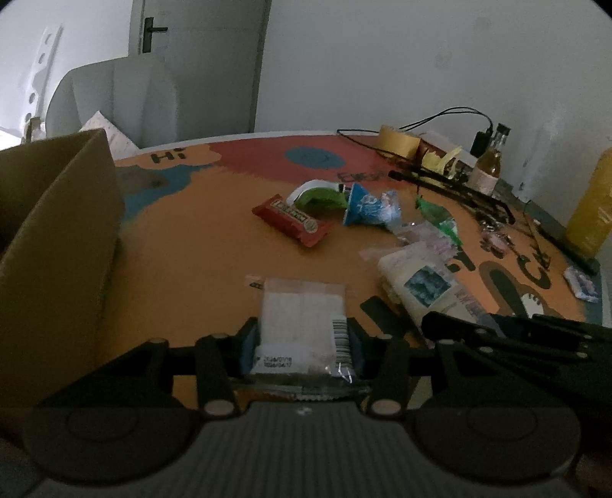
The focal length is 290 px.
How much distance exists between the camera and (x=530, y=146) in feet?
1.790

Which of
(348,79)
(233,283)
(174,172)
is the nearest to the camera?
(233,283)

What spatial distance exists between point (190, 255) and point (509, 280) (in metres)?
0.336

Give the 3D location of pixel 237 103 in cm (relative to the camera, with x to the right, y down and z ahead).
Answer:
(-45.4, -105.7, 173.4)

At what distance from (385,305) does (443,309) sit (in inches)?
2.00

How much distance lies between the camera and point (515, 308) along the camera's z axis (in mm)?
232

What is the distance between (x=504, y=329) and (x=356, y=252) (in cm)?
14.7

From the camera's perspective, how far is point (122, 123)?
739mm

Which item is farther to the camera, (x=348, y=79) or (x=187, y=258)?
(x=348, y=79)

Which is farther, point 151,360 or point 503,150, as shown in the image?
point 503,150

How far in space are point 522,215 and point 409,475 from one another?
59.1 cm

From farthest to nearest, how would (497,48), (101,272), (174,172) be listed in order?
1. (497,48)
2. (174,172)
3. (101,272)

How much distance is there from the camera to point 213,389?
6.7cm

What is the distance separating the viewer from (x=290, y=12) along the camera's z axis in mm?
1202

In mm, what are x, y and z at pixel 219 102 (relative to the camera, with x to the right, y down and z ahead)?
(-560, -1037, 1663)

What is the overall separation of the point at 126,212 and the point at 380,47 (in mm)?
1080

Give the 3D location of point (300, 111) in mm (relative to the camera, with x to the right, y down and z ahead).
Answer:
(-14, -786, 1408)

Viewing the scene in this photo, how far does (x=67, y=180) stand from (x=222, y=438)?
146mm

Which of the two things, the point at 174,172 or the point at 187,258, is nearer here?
the point at 187,258

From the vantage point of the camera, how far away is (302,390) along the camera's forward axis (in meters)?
0.117

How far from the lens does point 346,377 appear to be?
0.118m

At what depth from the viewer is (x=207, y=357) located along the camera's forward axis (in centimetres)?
8.5

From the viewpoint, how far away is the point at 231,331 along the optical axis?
176 millimetres
